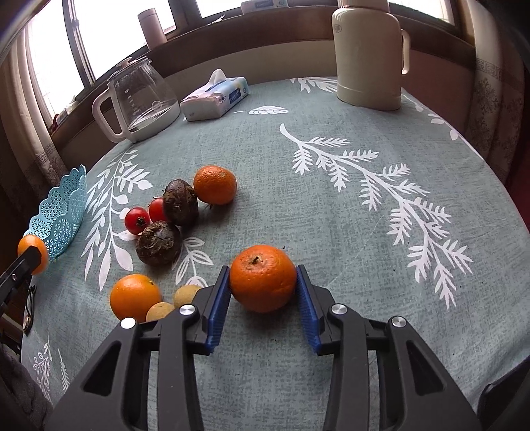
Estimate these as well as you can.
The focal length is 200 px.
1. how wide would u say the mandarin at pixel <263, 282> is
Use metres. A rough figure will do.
Maybe 0.04 metres.
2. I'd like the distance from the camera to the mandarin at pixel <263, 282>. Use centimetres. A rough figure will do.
The mandarin at pixel <263, 282> sits about 10 centimetres away.
